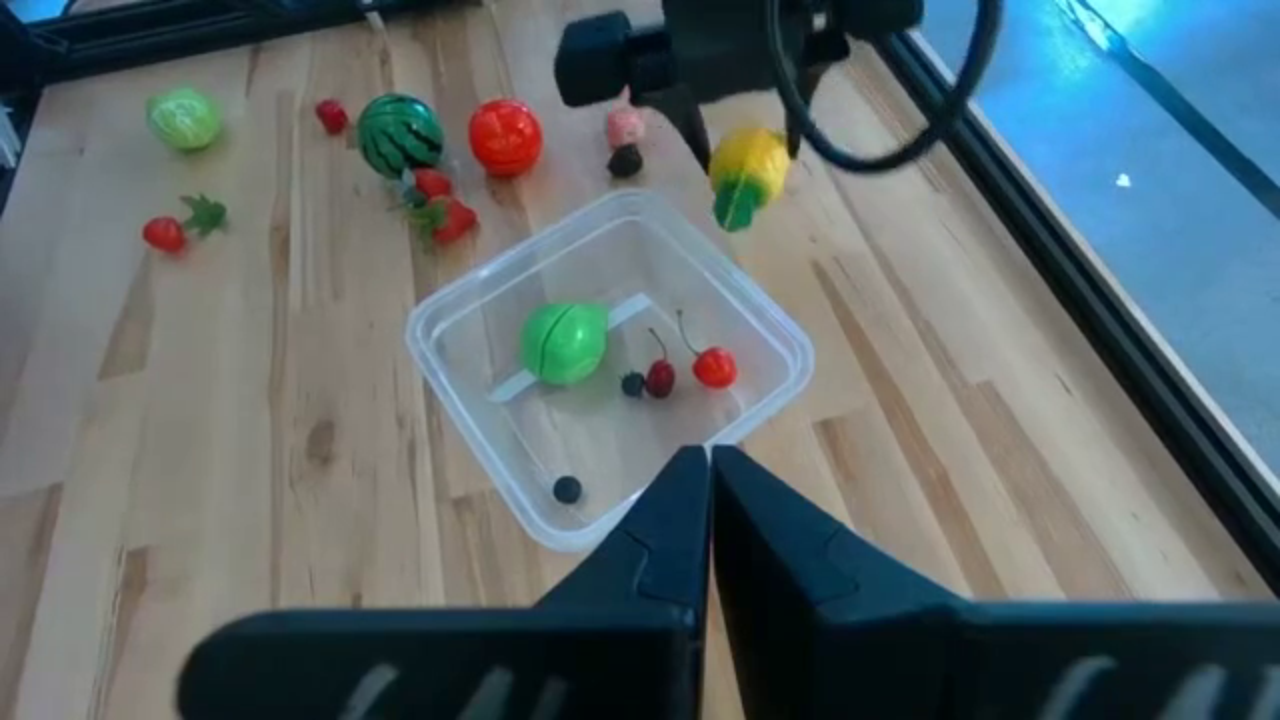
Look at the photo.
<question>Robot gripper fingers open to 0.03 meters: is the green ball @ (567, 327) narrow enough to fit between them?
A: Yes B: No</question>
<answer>B</answer>
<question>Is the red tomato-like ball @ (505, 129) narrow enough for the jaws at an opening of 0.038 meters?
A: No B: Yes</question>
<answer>A</answer>
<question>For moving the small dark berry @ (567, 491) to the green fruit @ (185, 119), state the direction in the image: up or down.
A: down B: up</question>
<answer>B</answer>
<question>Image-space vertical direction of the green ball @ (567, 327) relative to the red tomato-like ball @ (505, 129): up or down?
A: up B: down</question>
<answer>B</answer>
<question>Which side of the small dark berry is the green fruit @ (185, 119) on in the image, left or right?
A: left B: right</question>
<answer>A</answer>
